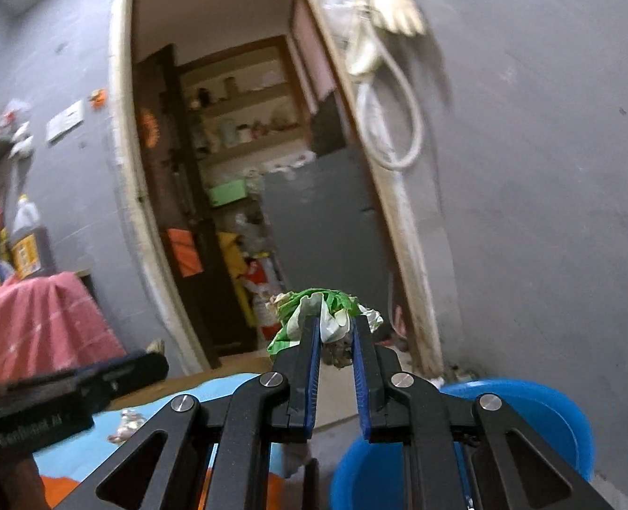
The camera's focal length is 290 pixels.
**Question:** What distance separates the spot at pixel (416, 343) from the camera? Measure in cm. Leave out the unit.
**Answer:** 90.9

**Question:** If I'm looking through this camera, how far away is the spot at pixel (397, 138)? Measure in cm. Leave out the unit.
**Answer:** 75.0

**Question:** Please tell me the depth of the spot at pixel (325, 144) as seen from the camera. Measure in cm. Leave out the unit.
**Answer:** 138.6

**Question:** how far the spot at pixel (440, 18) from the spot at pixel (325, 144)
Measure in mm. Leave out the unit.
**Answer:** 986

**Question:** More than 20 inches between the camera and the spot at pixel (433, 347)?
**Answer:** yes

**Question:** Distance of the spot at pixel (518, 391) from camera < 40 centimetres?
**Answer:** yes

